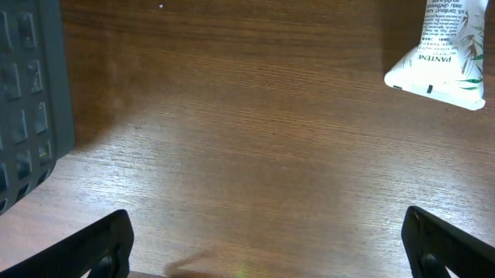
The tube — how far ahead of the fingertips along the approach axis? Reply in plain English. It's 13.1 centimetres.
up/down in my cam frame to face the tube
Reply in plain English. It's up.
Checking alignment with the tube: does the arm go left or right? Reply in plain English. Right, that's it.
